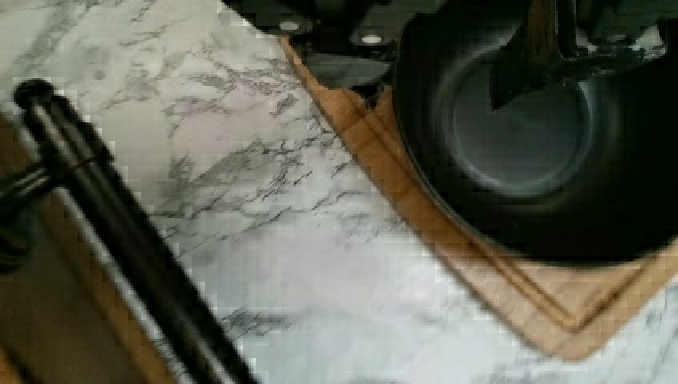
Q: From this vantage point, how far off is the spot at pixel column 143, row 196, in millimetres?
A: Roughly 298 millimetres.
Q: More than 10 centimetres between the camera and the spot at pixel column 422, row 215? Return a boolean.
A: True
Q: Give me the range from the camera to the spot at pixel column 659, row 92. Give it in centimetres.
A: Roughly 27.2 centimetres.
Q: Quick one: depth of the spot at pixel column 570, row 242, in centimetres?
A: Roughly 24.8 centimetres.
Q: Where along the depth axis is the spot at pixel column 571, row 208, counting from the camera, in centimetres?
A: Roughly 28.0 centimetres.
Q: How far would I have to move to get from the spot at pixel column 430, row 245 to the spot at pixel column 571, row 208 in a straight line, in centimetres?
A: Roughly 8.2 centimetres.
